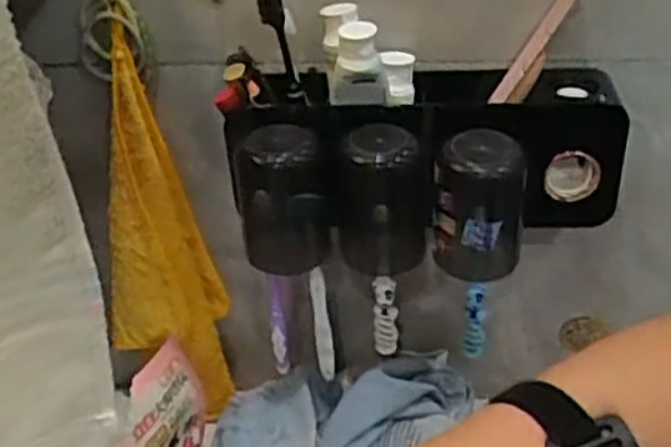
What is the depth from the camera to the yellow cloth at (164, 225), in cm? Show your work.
Edges: (111, 19), (216, 417)
Physical size across the line of sight ≈ 37.3 cm
Size in the image = √((216 - 111)² + (417 - 19)²) = 412 px
Focal length ≈ 830 px
Distance from the camera = focal length · physical size / size in the image = 830 · 37.3 / 412 = 75.1 cm
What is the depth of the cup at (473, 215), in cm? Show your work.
Edges: (482, 128), (478, 284)
Physical size across the line of sight ≈ 11.5 cm
Size in the image = √((482 - 478)² + (284 - 128)²) = 156 px
Distance from the camera = focal length · physical size / size in the image = 830 · 11.5 / 156 = 61.2 cm
